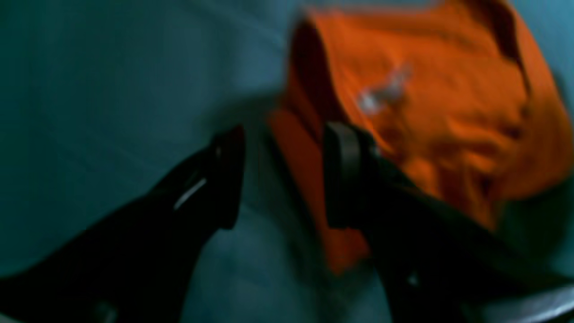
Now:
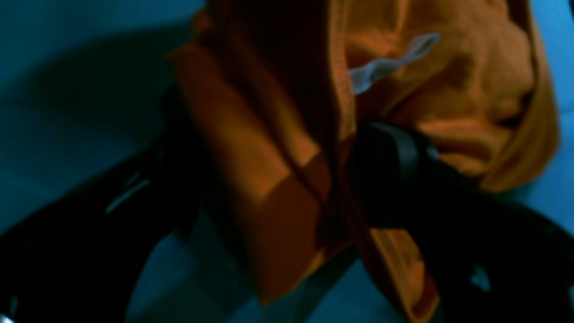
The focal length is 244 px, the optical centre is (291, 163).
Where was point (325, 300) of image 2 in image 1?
[374, 287]
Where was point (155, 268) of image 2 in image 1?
[264, 247]
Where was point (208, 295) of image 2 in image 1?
[293, 269]
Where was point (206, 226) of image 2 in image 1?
[292, 224]
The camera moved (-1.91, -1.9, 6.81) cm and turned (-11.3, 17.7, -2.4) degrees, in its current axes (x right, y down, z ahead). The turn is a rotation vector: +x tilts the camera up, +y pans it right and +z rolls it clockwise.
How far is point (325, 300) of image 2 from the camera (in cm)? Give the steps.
Same point in image 1: (374, 287)
Lens distortion: small
Corrected for the turn = (374, 287) rotated by (11.3, -17.7, 2.4) degrees = (289, 228)
Disparity in y = 228 - 300 = -72 px
Pixels from centre = 228 - 163 = 65 px
Depth = (focal length * move down - pixels from centre * move ahead) / disparity = (244 * (-1.9) - 65 * 6.81) / (-72) = (-463.6 - 442.65) / (-72) = -906.25 / (-72) = 12.6 cm
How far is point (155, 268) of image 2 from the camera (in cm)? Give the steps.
Same point in image 1: (264, 247)
Lens distortion: small
Corrected for the turn = (264, 247) rotated by (11.3, -17.7, 2.4) degrees = (183, 198)
Disparity in y = 198 - 268 = -70 px
Pixels from centre = 198 - 163 = 35 px
Depth = (focal length * move down - pixels from centre * move ahead) / disparity = (244 * (-1.9) - 35 * 6.81) / (-70) = (-463.6 - 238.35) / (-70) = -701.95 / (-70) = 10.0 cm
